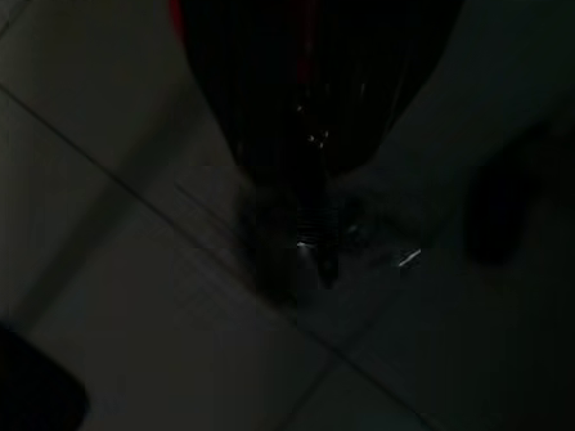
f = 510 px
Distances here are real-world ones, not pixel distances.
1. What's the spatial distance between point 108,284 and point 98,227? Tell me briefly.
My estimate is 3.1 inches.
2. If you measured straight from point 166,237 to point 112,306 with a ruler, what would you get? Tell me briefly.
4.7 inches or so.
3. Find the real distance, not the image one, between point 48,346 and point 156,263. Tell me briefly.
~7.4 inches
